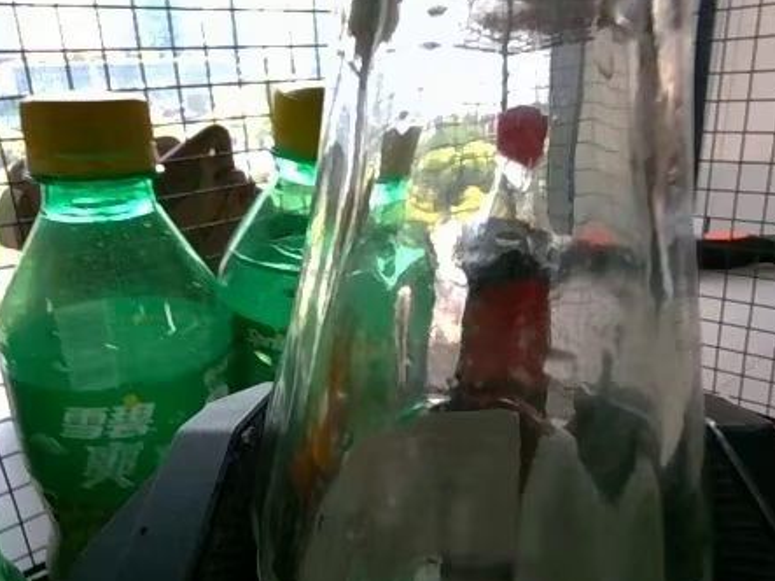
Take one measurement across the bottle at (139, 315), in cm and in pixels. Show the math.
Physical size ≈ 5.5 cm
Endpoints: (0, 349), (219, 297)
Size in the image = √((219 − 0)² + (349 − 297)²) = 225 px
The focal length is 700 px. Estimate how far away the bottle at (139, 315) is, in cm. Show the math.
Distance = focal length × physical size / size in the image = 700 × 5.5 / 225 = 17.1 cm
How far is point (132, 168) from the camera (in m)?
0.17
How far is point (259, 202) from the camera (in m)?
0.21
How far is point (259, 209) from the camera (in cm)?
20.7
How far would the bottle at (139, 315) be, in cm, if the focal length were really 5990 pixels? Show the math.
Distance = focal length × physical size / size in the image = 5990 × 5.5 / 225 = 146.4 cm
